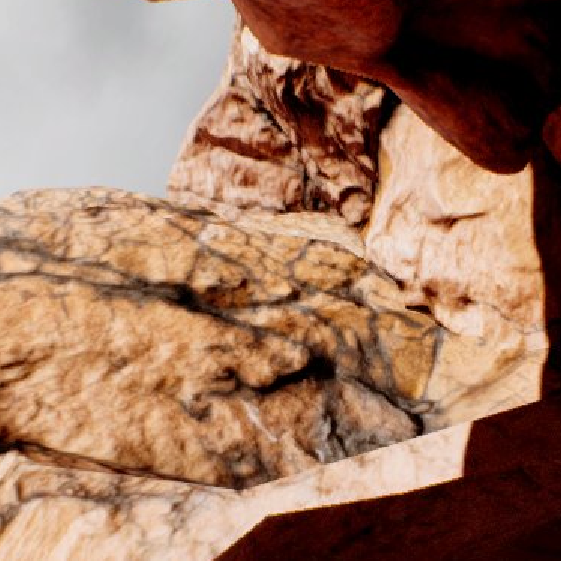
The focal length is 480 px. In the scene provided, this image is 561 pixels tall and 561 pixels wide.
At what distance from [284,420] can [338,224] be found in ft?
62.8

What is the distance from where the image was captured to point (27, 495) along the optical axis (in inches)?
408

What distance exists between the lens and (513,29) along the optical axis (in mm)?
5749

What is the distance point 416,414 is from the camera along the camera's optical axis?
1560 cm

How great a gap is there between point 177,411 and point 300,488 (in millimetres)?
7134

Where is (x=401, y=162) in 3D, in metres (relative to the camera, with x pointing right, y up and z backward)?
(4.77, 4.50, -18.89)

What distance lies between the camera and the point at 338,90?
20.2 m

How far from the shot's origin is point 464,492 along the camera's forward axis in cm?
188

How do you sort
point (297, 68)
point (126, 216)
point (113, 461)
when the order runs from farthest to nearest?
1. point (297, 68)
2. point (126, 216)
3. point (113, 461)

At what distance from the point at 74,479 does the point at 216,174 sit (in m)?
30.9

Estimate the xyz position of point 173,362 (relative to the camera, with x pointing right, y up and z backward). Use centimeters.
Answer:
(-324, -261, -1537)

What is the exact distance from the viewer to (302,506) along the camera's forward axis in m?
7.28

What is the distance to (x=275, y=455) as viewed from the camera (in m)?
13.6

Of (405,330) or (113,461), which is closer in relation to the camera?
(113,461)

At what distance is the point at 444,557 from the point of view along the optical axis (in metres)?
1.40

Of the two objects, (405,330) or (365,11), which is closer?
(365,11)

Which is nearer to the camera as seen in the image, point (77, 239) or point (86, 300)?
point (86, 300)

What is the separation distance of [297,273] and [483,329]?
722 centimetres

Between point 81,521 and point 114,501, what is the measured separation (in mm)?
648

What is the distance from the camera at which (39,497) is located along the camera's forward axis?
396 inches

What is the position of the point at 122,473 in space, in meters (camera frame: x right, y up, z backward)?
(-3.72, -4.65, -11.67)

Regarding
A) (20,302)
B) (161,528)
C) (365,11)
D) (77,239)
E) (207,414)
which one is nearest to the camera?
(365,11)

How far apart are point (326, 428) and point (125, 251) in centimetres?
954
